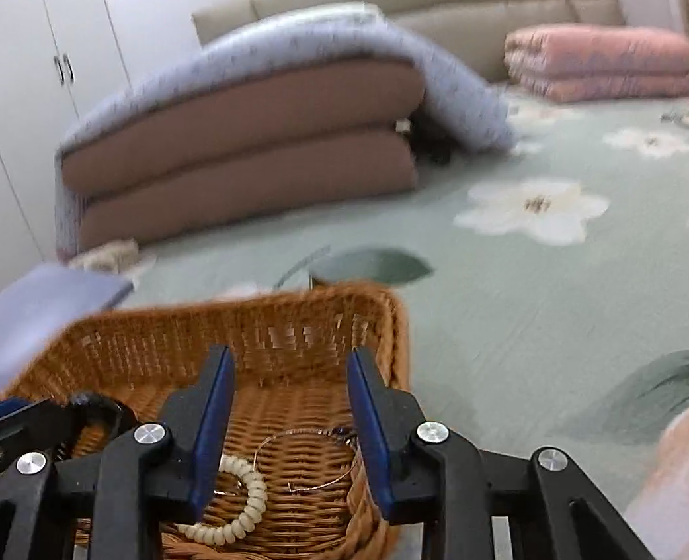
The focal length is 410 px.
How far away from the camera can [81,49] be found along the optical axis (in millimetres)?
1331

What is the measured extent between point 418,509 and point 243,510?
14.8 centimetres

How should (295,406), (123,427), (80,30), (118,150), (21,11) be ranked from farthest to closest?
(80,30) > (21,11) > (118,150) > (295,406) > (123,427)

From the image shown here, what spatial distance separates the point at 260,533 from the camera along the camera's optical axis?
17.1cm

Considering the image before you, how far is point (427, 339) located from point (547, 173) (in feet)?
1.265

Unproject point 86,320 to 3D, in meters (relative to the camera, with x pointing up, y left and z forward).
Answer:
(-0.039, 0.220, 0.299)

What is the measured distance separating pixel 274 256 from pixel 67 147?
445mm

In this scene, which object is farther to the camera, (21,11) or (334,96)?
(21,11)

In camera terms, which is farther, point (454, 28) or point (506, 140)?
point (454, 28)

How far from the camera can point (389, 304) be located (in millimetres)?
232

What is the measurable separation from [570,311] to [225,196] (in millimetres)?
495

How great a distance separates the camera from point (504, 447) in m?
0.201

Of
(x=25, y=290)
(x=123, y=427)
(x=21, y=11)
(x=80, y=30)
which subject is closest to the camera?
(x=123, y=427)

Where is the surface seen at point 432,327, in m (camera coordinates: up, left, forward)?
(-0.037, -0.068, 0.308)

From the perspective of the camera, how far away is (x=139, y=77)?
1678 mm

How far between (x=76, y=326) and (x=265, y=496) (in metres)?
0.233

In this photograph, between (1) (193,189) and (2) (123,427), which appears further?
(1) (193,189)

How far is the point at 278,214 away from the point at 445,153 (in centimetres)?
33.5

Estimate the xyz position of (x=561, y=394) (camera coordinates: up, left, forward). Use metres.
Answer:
(-0.071, -0.135, 0.218)

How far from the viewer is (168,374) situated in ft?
0.953

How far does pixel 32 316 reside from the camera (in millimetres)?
392

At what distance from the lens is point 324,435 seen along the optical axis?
8.76 inches

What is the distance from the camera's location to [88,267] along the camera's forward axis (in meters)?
0.506
